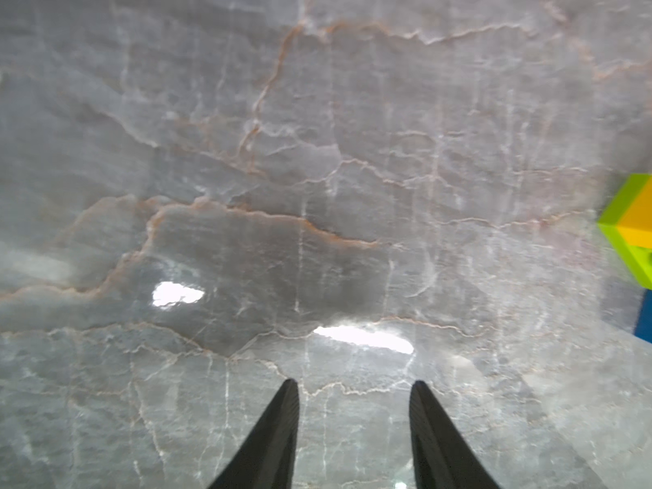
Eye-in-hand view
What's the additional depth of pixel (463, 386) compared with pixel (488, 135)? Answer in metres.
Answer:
0.028 m
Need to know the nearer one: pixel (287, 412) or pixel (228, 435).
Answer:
pixel (287, 412)
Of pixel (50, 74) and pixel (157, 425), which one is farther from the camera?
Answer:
pixel (157, 425)
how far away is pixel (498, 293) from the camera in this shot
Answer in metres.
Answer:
0.131 m
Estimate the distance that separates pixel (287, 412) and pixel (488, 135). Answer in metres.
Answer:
0.125 m
